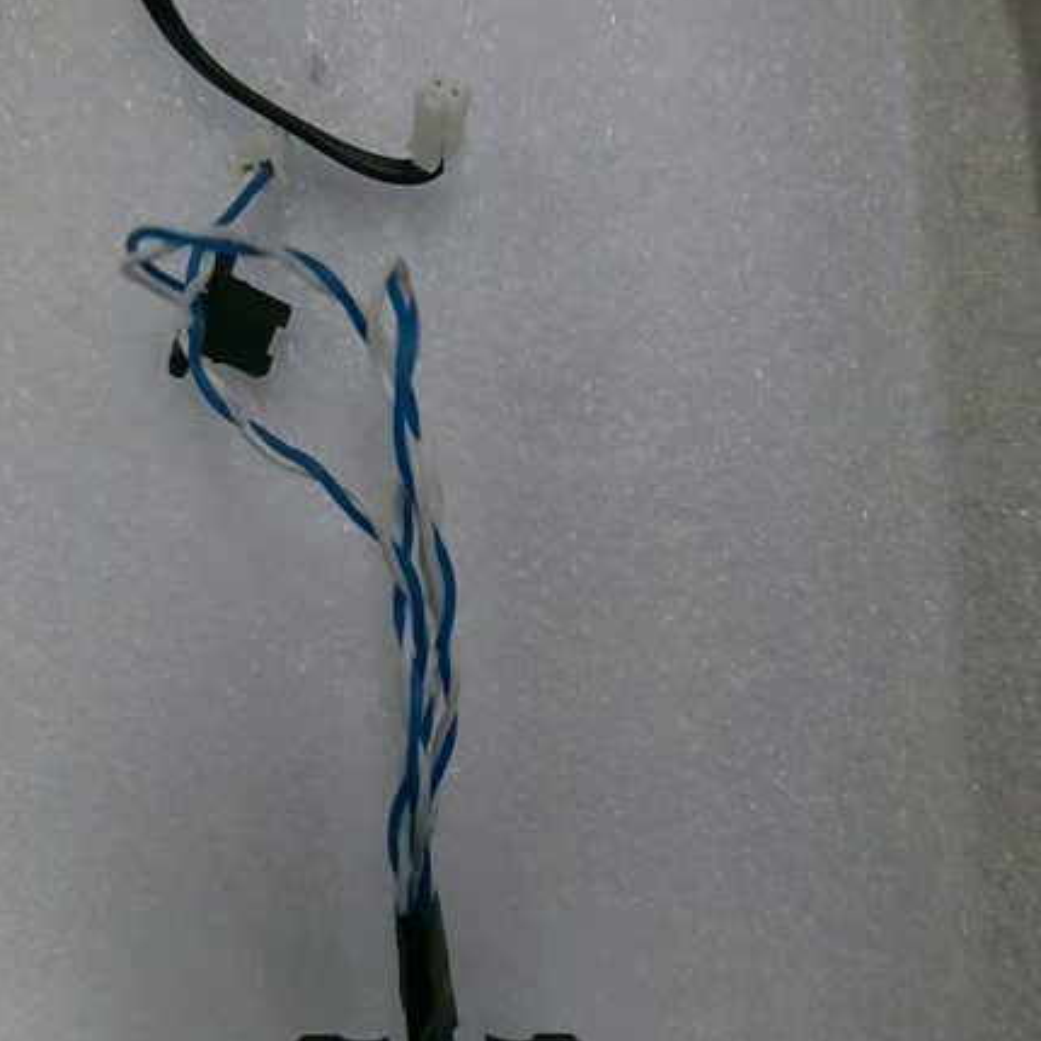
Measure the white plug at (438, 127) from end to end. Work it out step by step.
Real size: about 1.0 cm
Edges: (432, 173), (445, 82)
Apparent size = sqrt((445 - 432)^2 + (173 - 82)^2) = 92 px
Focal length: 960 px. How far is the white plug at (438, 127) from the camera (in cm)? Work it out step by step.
Distance from the camera = focal length * real size / apparent size = 960 * 1.0 / 92 = 10.4 cm
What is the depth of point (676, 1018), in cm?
11.3
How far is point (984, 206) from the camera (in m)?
0.10
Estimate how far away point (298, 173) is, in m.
0.11
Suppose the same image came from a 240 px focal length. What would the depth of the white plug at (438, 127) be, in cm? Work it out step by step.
Distance from the camera = focal length * real size / apparent size = 240 * 1.0 / 92 = 2.6 cm
